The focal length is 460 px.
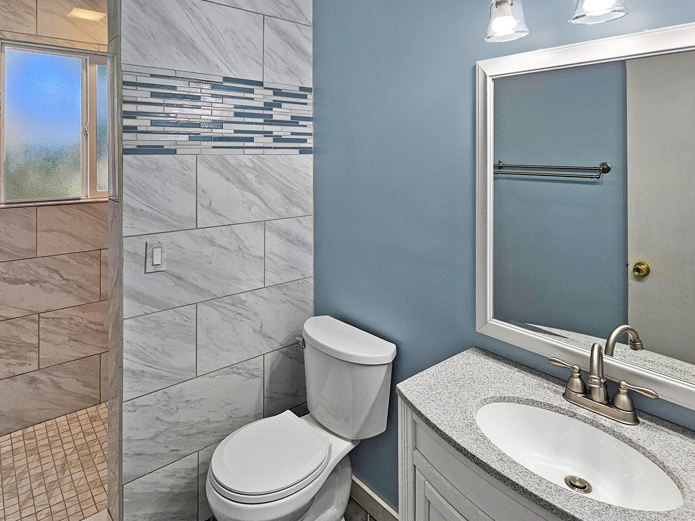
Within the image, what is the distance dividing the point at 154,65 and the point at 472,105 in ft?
3.59

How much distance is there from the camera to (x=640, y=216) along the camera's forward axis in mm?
1183

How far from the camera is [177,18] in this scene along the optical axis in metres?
1.61

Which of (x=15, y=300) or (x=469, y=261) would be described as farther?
(x=15, y=300)

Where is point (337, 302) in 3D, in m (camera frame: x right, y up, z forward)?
(-0.05, -0.19, 2.04)

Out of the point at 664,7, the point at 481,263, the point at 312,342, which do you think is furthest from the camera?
the point at 312,342

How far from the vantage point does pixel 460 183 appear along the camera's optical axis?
60.1 inches

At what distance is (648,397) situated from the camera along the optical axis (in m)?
1.16

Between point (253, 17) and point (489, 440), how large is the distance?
1732 mm

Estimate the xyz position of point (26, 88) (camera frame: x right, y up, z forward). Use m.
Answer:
(-1.66, 0.89, 2.24)

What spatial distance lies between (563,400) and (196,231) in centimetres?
133

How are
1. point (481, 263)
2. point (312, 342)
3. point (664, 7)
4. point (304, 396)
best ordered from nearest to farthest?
1. point (664, 7)
2. point (481, 263)
3. point (312, 342)
4. point (304, 396)

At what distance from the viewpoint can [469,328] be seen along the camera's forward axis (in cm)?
156

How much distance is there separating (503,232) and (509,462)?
70 centimetres

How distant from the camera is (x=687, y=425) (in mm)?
1124

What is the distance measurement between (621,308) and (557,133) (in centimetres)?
49

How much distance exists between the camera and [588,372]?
49.9 inches

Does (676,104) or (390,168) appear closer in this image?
(676,104)

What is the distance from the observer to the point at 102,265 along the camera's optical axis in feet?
8.42

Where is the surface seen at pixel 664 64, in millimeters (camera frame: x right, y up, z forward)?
(726, 452, 1118)

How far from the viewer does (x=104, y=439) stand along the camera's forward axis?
7.77 feet

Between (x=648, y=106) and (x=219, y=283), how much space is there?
1.47m
